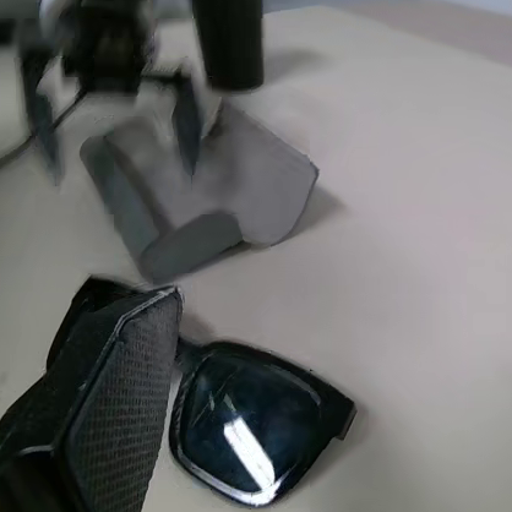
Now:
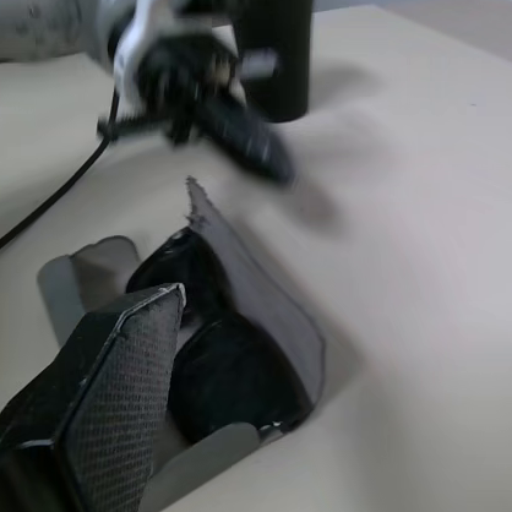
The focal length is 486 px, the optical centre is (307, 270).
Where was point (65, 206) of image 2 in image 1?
[35, 156]
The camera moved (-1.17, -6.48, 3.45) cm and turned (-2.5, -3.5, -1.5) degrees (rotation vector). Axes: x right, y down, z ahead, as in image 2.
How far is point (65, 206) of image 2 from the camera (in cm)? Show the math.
In image 1: (35, 156)
Lens distortion: small
Corrected for the turn = (35, 156) rotated by (2.5, 3.5, 1.5) degrees = (73, 131)
Parallax in y = 131 - 206 = -75 px
Pixels from centre = 131 - 270 = -139 px
Depth = (focal length · move down - pixels from centre · move ahead) / parallax = (486 · (-6.48) - (-139) · 3.45) / (-75) = (-3149.28 - (-479.55)) / (-75) = -2669.73 / (-75) = 35.6 cm
